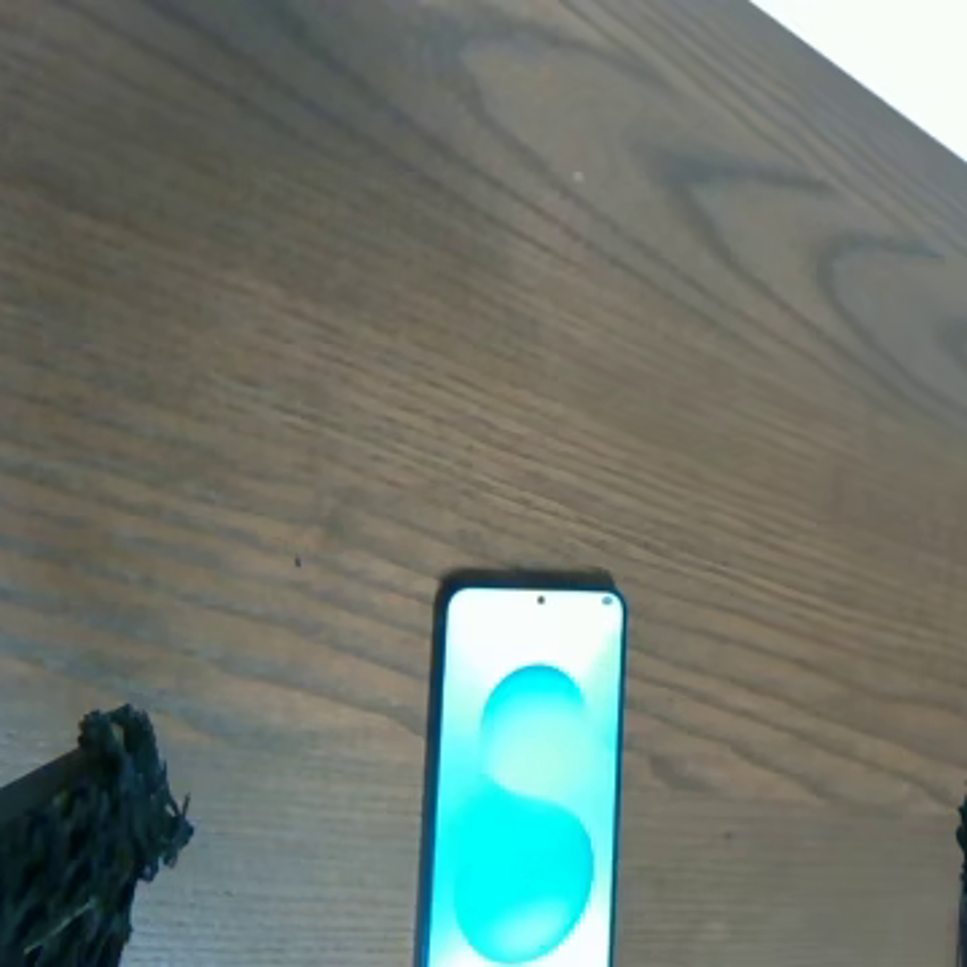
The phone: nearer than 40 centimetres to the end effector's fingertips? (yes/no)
yes
